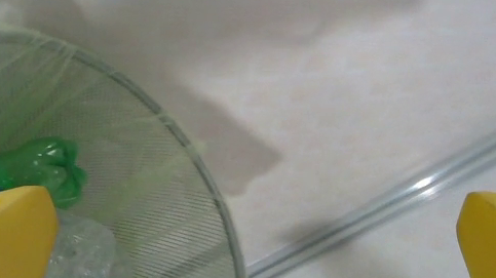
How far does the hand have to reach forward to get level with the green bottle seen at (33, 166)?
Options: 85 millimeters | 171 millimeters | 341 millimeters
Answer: 171 millimeters
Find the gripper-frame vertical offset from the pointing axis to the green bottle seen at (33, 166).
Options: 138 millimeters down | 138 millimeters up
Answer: 138 millimeters down
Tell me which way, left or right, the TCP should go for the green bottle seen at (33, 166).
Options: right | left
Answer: left
